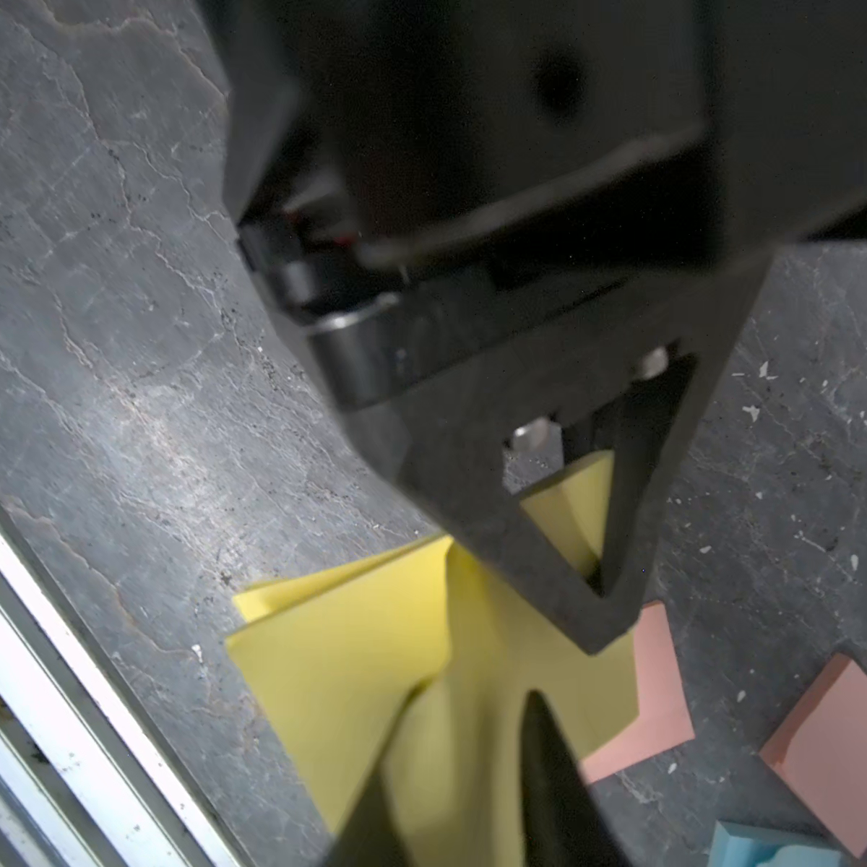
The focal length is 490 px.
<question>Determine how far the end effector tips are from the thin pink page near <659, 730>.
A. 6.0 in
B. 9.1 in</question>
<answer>B</answer>
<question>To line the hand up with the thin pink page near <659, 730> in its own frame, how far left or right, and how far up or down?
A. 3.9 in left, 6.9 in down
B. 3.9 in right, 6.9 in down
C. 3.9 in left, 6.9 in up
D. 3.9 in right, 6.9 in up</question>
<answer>B</answer>
